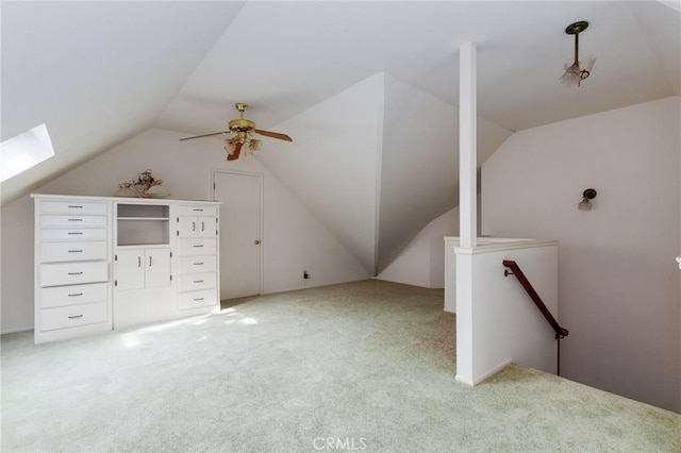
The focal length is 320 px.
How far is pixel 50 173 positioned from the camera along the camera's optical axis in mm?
3225

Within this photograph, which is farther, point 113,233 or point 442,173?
point 442,173

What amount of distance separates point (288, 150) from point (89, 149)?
228cm

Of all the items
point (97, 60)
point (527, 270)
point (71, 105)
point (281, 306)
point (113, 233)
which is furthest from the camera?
point (281, 306)

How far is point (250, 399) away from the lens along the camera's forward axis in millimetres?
2086

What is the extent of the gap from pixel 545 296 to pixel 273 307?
3.23 meters

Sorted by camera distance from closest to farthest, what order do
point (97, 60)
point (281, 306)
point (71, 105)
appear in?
point (97, 60), point (71, 105), point (281, 306)

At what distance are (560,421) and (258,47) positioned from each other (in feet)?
10.4

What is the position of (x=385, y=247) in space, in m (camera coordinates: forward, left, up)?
(5.73, -0.82, -0.37)

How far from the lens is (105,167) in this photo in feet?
13.0

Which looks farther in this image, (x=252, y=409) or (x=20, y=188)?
(x=20, y=188)

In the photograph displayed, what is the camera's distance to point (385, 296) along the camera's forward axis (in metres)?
5.14

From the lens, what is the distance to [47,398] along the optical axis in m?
2.11

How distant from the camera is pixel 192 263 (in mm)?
3982

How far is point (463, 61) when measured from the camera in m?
2.46

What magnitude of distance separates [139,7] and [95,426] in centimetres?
221

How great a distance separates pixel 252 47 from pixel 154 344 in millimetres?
2791

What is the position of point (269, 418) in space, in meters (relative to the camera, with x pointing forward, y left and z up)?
(1.88, 0.42, -1.14)

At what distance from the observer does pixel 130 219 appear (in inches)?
148

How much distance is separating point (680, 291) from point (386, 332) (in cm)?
319

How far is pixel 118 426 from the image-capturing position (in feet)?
5.93

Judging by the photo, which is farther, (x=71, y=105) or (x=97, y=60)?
(x=71, y=105)

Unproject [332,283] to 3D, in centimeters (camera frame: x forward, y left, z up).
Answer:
(616, 15, -110)
